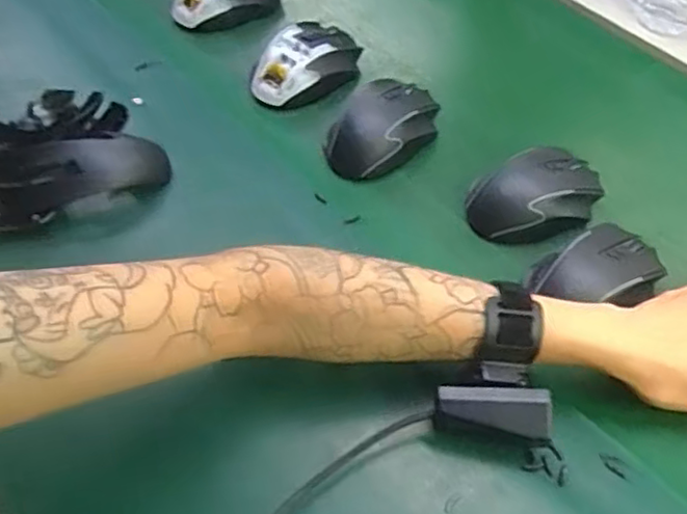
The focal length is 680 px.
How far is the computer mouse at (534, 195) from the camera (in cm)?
55.4
